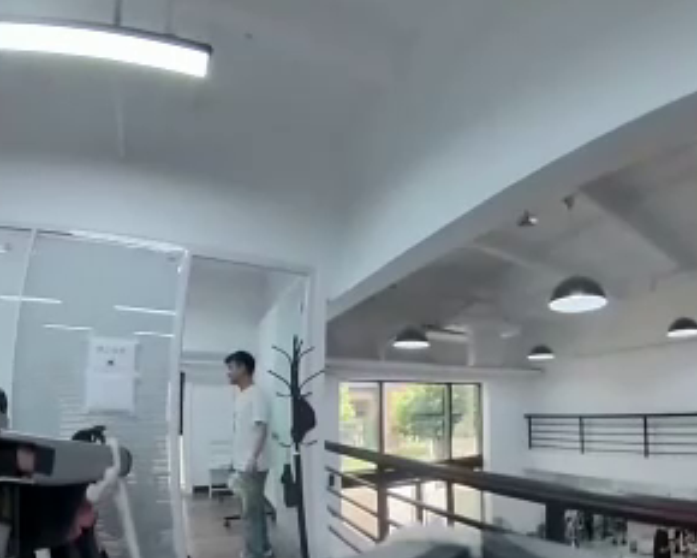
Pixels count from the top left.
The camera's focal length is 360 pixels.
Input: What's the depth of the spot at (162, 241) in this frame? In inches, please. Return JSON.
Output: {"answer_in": 105.9}
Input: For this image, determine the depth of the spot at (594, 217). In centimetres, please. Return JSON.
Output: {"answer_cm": 396.7}
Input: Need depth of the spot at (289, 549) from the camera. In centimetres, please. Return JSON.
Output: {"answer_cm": 287.3}
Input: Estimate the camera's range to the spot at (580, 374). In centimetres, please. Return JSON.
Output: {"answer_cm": 636.9}
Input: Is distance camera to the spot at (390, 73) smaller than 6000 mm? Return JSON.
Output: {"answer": true}
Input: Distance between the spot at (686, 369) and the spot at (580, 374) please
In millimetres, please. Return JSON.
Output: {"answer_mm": 2283}
